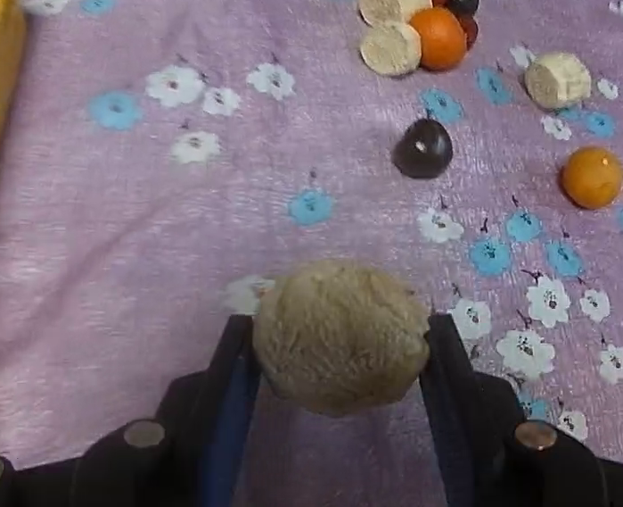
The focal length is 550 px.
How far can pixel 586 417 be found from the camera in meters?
0.197

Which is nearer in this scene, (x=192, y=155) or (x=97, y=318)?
(x=97, y=318)

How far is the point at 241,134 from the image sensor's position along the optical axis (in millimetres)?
234

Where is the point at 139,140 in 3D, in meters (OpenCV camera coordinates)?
(-0.074, -0.047, 0.222)

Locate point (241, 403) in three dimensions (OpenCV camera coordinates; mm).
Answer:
(-13, 29, 102)

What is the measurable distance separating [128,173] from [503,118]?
193 mm

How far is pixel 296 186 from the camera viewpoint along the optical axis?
22.6cm

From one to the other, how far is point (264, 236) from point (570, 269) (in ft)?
0.460

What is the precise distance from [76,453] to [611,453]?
0.653 feet

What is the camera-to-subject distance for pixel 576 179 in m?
0.243

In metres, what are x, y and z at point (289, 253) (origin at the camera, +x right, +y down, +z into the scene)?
(-0.009, 0.000, 0.210)

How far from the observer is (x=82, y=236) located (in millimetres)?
195

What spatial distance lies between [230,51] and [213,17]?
0.030 meters

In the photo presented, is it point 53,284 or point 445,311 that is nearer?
point 53,284

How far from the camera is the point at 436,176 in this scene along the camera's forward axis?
0.243 meters

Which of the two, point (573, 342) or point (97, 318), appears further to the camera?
point (573, 342)

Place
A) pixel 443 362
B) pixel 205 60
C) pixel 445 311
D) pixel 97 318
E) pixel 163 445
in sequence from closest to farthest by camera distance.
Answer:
pixel 163 445
pixel 443 362
pixel 97 318
pixel 445 311
pixel 205 60

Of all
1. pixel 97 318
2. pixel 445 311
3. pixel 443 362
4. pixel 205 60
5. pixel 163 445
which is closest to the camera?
pixel 163 445

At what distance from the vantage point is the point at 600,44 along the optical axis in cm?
34.2

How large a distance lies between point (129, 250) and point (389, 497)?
127 millimetres

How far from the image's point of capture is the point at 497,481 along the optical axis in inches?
2.90

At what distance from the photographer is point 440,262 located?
22.1 centimetres

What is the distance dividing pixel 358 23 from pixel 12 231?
0.215m
